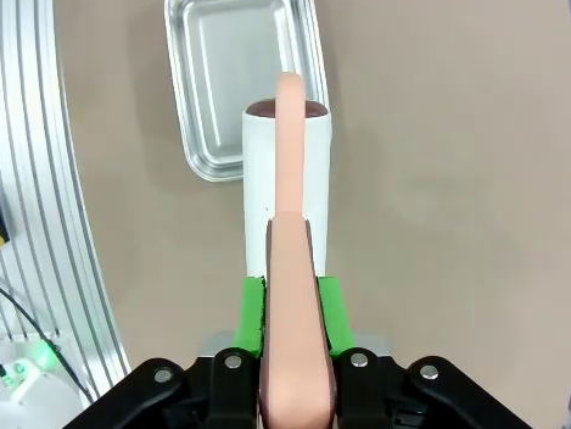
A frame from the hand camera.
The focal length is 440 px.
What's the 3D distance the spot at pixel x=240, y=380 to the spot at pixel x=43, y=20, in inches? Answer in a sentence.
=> The Euclidean distance from the spot at pixel x=240, y=380 to the spot at pixel x=43, y=20 measures 23 inches.
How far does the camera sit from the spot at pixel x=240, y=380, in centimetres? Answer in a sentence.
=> The estimated depth of the spot at pixel x=240, y=380 from the camera is 10 centimetres.
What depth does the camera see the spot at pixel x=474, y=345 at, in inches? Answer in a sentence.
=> Measured from the camera, the spot at pixel x=474, y=345 is 20 inches away.
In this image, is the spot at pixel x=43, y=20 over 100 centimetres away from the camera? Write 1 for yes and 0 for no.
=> 0
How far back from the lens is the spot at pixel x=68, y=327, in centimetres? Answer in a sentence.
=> Relative to the camera, the spot at pixel x=68, y=327 sits at a depth of 58 centimetres.
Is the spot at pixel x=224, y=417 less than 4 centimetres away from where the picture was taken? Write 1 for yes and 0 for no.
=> 0
